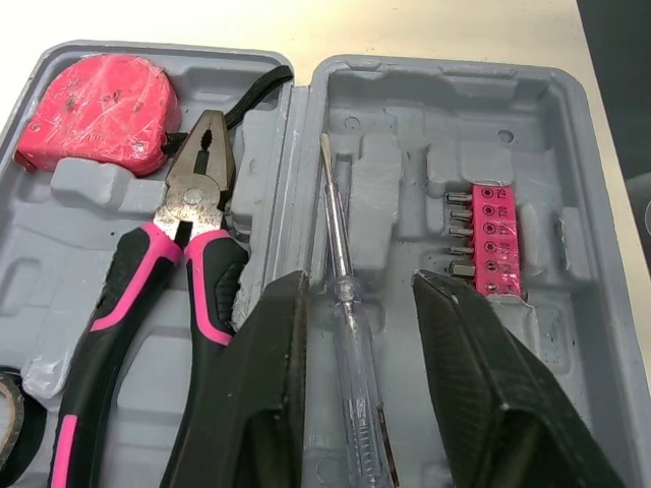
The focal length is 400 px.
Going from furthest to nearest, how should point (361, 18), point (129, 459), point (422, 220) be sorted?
1. point (361, 18)
2. point (422, 220)
3. point (129, 459)

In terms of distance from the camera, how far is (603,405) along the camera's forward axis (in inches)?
5.18

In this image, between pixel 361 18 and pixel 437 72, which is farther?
pixel 361 18

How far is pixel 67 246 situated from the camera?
16.0 centimetres

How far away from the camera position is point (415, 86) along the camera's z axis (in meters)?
0.18

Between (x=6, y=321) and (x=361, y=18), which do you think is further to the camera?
(x=361, y=18)

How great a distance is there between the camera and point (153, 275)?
14.3cm

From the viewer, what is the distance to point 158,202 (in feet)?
0.53

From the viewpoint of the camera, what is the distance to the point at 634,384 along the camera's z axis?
0.13 metres

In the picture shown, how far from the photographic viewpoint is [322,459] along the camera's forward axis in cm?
12.7

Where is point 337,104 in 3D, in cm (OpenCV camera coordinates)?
(0.4, -6.6, 18.6)

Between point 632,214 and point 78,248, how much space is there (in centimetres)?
23.2

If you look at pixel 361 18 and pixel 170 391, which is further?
pixel 361 18

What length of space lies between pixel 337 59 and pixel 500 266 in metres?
0.11

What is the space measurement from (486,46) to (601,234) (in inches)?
4.74

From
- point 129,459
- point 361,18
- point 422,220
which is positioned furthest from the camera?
point 361,18

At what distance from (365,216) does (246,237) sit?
4.8 centimetres

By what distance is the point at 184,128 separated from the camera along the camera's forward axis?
187 millimetres

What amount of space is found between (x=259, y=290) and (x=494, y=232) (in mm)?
88

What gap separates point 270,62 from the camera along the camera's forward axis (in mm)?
181

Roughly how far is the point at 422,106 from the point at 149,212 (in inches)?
5.13

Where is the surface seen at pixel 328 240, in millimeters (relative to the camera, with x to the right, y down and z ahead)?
(0, -2, 151)

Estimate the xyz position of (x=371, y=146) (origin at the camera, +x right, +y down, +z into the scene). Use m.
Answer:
(0.018, -0.040, 0.165)
